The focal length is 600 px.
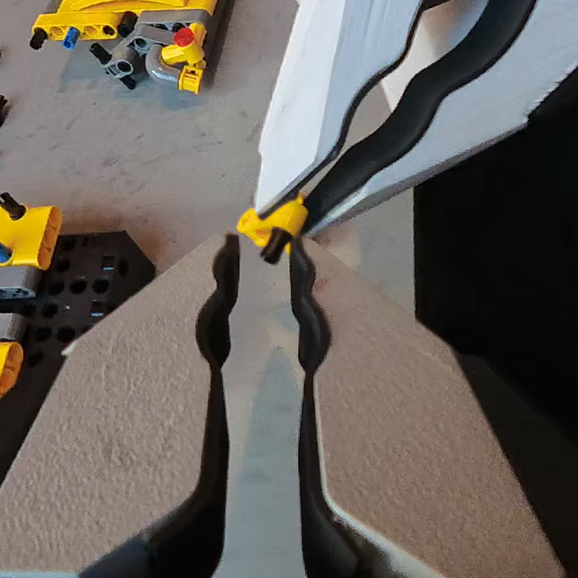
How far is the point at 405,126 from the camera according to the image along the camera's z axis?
14.6 cm

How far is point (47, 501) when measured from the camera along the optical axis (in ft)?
0.231

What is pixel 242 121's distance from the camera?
23.6 centimetres

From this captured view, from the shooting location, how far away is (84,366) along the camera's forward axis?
9.1cm

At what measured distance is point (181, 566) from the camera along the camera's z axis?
2.78 inches

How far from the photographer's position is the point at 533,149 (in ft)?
1.005
